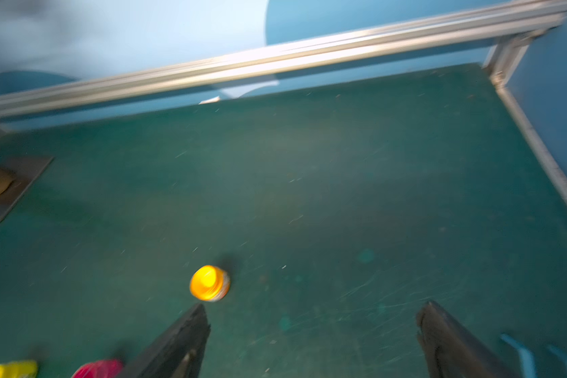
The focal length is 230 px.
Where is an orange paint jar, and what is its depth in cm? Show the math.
Pixel: (209, 283)
Edge pixels: (191, 278), (229, 289)
Size in pixels = sqrt((229 - 191)^2 + (289 - 278)^2) = 40 px
True size: about 4.6 cm
Depth = focal length * true size / size in pixels = 230 * 4.6 / 40 = 26.4 cm
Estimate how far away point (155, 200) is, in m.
0.386
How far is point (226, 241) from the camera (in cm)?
32.4
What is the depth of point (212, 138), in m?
0.444
